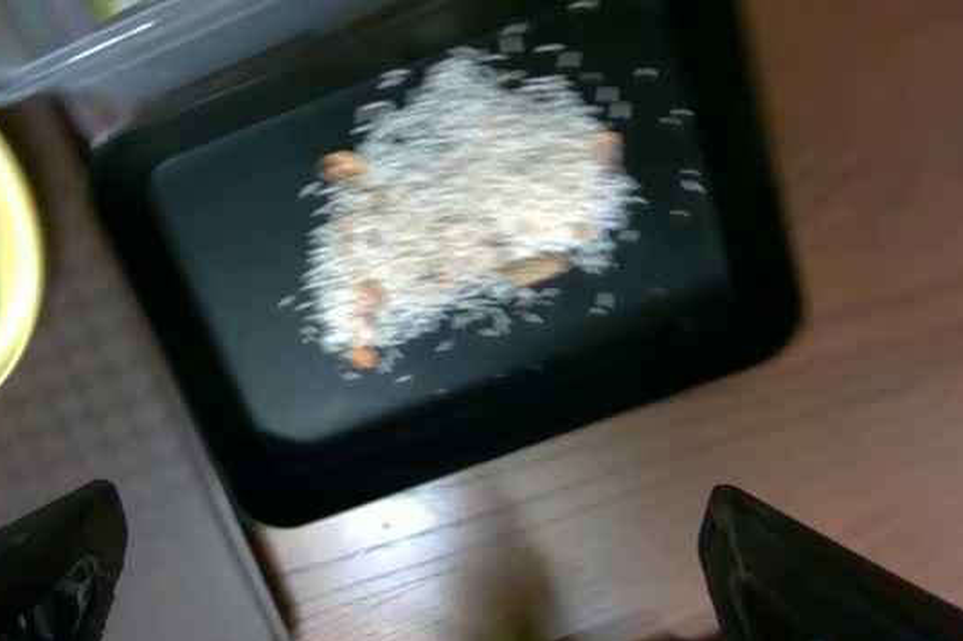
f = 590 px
Looking down the gripper's axis, how far ahead of the tips is the black tray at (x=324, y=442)?
=> 17.9 centimeters
Which way to the black tray from the tool tip, left or right?
=> left
